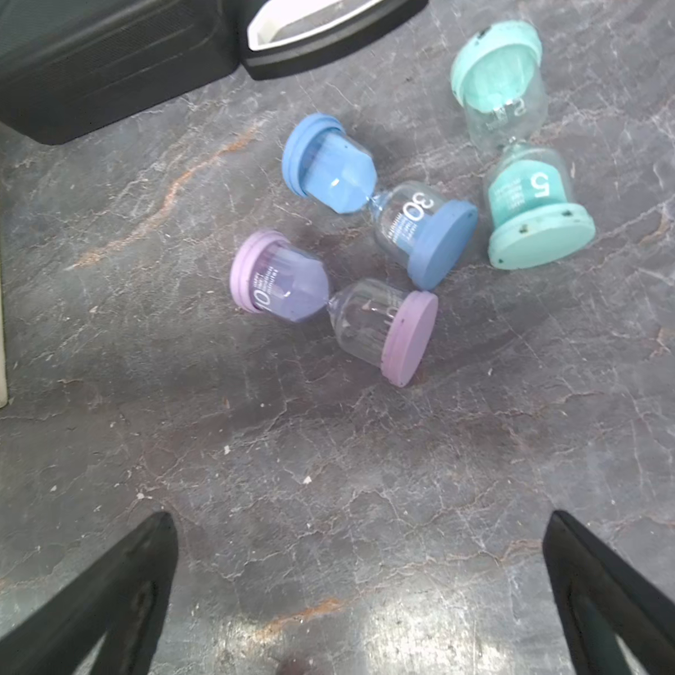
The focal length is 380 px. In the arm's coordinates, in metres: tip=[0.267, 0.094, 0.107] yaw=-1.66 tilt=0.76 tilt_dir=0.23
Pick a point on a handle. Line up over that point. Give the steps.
Handle: pixel (275, 57)
Going straight down, the gripper lands at: (420, 487)
Gap right in the image ≈ -0.086 m
Gap up in the image ≈ 0.247 m
Image right, in the arm's axes = (cos(yaw), sin(yaw)) = (cos(-1.66), sin(-1.66)) = (-0.089, -0.996)
Image up, in the arm's axes = (-sin(yaw), cos(yaw)) = (0.996, -0.089)
Move = gap right × image right + gap up × image up = -0.086 × (-0.089, -0.996) + 0.247 × (0.996, -0.089) = (0.254, 0.064) m
Target = tip + move = (0.267, 0.094) + (0.254, 0.064) = (0.521, 0.158) m
Length of the move = √(0.254² + 0.064²) = 0.262 m
Already lined up (within 0.02 m)? 0.262 ≥ 0.02, so no
